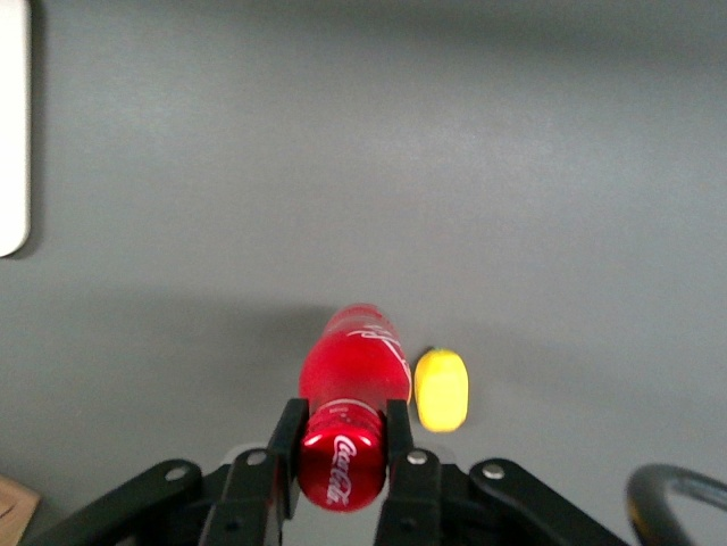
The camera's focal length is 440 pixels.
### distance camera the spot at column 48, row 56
40.8 cm

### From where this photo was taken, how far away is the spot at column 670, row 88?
39.9 cm

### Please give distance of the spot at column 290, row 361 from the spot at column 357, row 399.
31.7 cm

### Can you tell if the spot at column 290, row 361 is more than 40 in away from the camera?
No

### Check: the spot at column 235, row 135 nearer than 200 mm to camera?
No

